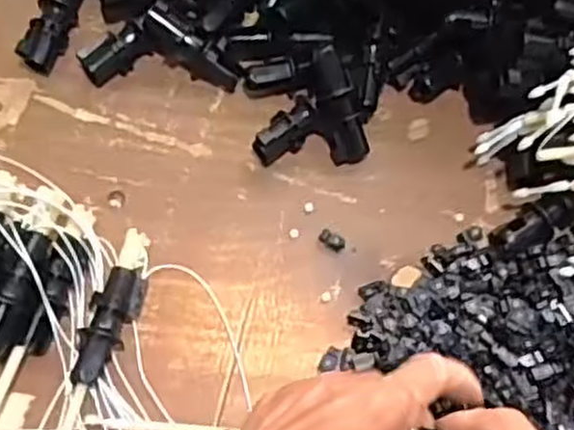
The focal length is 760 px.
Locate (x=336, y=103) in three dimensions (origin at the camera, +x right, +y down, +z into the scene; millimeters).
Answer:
(29, -65, 454)

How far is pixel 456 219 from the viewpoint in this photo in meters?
0.454

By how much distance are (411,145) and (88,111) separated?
0.201 metres

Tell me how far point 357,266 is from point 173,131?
14.1 cm

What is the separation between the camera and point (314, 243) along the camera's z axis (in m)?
0.446

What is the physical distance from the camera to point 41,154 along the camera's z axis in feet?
1.519

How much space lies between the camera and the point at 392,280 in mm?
438

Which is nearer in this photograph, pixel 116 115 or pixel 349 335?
pixel 349 335

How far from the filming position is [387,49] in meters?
0.482

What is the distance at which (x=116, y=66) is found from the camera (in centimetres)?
47.8

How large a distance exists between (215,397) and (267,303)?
0.061 m

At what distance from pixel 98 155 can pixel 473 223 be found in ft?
0.752

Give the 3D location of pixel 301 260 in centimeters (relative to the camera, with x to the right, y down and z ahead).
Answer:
(0.8, 2.7, 44.2)

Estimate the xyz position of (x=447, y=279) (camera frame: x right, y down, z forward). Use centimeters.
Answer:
(9.2, 3.7, 43.5)

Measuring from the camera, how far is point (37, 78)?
1.580ft

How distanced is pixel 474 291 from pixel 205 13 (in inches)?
9.38

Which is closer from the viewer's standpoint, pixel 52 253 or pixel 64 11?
pixel 52 253

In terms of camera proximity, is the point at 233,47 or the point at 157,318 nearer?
the point at 157,318

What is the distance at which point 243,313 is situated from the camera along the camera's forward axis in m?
0.428

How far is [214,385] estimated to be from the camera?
0.411 meters

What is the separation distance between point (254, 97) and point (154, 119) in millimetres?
63
